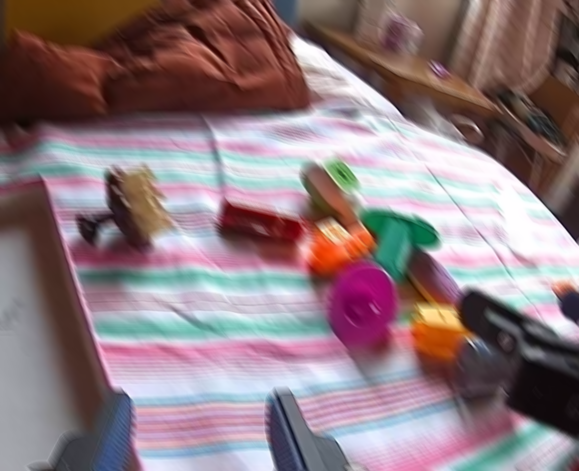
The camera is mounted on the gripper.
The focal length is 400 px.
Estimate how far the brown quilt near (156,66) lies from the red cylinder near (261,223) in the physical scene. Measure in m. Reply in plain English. Around 0.261 meters, point to point.
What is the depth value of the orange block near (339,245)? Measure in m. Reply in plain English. Around 0.312 meters.
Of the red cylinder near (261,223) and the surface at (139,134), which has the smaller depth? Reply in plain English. Going with the red cylinder near (261,223).
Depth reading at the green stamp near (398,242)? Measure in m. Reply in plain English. 0.333 meters from the camera.
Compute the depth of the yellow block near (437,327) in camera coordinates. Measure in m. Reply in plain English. Its depth is about 0.283 meters.
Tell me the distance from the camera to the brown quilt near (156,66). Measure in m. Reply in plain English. The depth is 0.441 meters.
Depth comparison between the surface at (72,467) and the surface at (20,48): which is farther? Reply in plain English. The surface at (20,48) lies farther out.
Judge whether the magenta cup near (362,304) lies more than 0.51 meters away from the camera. no
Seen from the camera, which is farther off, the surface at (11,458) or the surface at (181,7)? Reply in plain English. The surface at (181,7) lies farther out.
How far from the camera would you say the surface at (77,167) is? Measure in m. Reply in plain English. The surface at (77,167) sits about 0.333 meters away.
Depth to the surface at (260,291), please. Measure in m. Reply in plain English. That's 0.292 meters.
